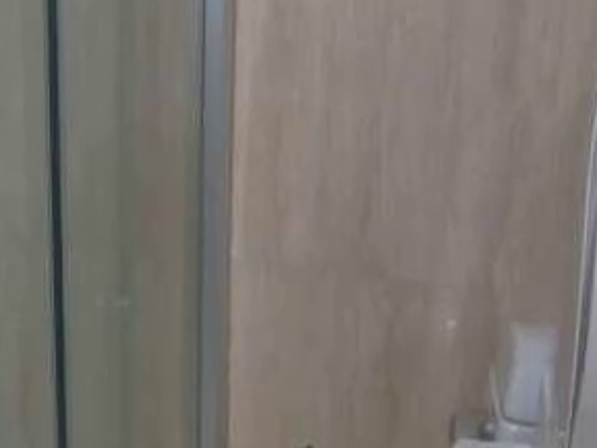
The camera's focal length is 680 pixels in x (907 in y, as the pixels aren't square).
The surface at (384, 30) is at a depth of 0.882 m.
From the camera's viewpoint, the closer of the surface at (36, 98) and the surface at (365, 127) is the surface at (36, 98).
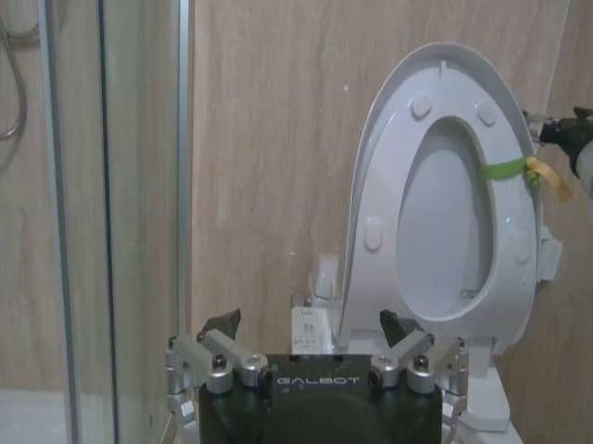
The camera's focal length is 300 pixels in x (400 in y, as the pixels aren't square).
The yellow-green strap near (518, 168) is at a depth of 0.599 m.
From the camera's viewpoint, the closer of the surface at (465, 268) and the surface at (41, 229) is the surface at (465, 268).
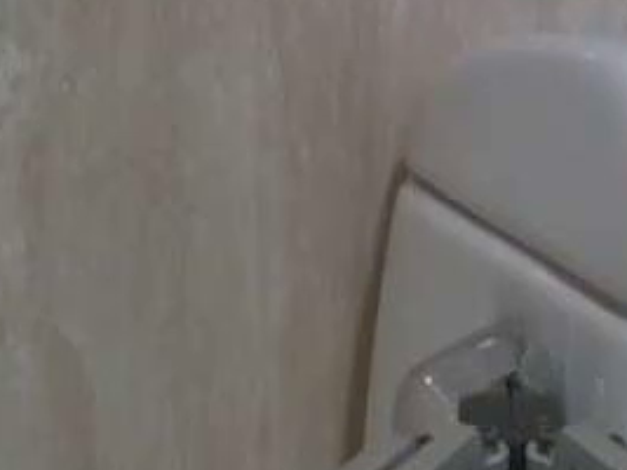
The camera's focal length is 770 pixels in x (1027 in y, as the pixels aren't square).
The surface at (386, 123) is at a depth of 0.368 m.
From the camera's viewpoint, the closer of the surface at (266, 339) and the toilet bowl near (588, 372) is the toilet bowl near (588, 372).
